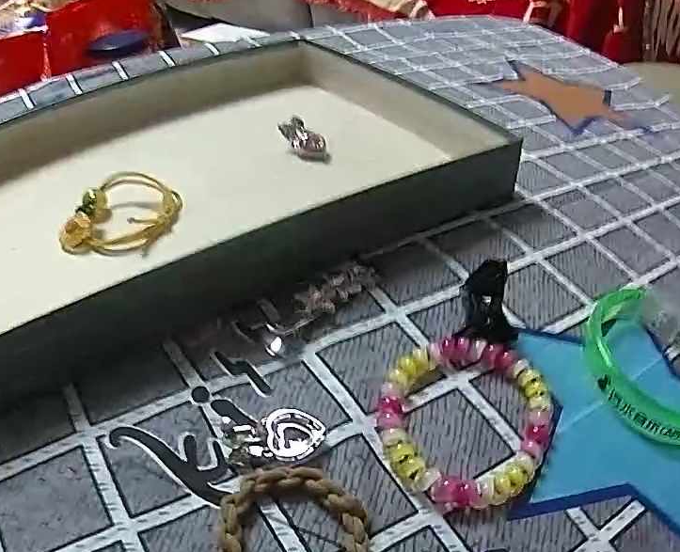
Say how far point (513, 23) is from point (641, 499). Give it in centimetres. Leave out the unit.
62.9
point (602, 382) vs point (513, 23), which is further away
point (513, 23)
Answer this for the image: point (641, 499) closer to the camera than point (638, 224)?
yes
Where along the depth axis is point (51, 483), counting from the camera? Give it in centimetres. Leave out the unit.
16.3
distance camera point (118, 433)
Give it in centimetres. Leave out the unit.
17.9
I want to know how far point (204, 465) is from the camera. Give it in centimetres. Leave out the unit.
17.4
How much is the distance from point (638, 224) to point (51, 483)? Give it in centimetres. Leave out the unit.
32.4
